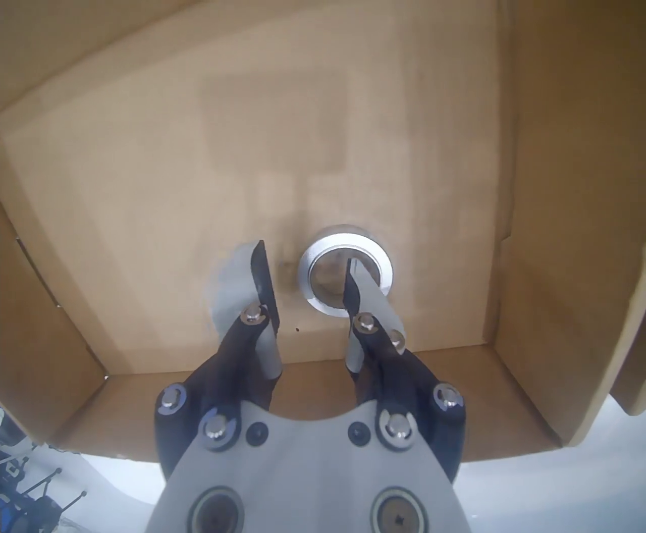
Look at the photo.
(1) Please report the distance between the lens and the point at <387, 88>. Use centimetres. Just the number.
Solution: 10.3
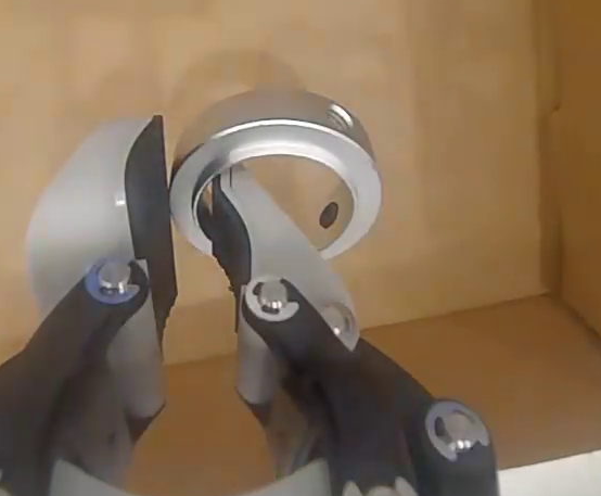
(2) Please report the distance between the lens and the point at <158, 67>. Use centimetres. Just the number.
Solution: 16.3
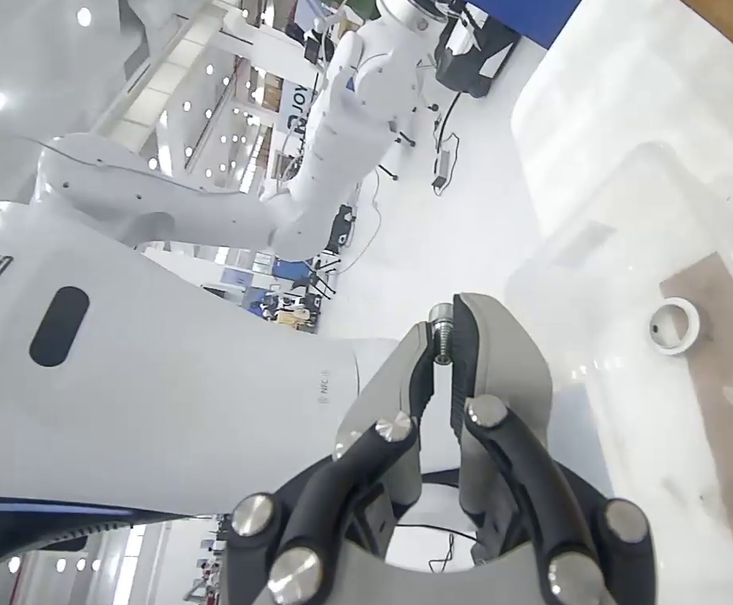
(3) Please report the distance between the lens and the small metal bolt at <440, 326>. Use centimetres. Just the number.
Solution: 12.4
